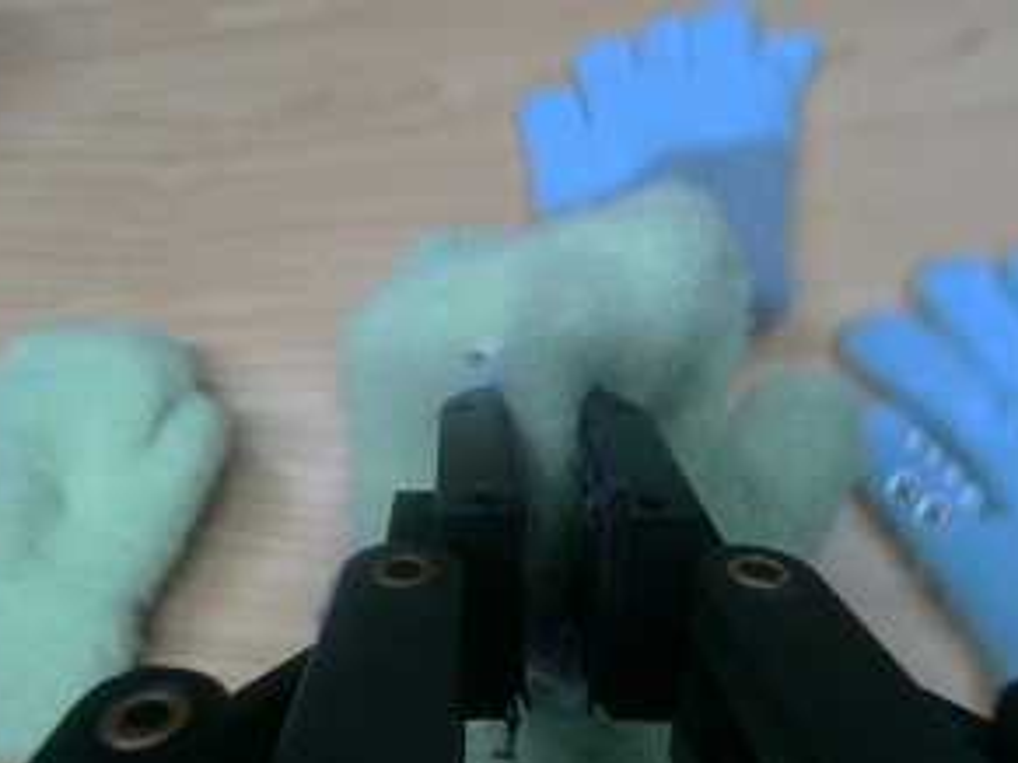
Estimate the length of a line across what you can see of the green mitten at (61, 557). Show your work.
Real size ≈ 10.4 cm
Edges: (7, 761), (122, 328)
Size in pixels = sqrt((122 - 7)^2 + (761 - 328)^2) = 448 px
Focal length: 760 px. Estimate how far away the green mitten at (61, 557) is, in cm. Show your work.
Depth = focal length * real size / size in pixels = 760 * 10.4 / 448 = 17.6 cm
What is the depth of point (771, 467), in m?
0.105
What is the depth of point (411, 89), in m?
0.265
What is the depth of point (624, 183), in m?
0.207
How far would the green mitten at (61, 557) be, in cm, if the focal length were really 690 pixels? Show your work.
Depth = focal length * real size / size in pixels = 690 * 10.4 / 448 = 16.0 cm
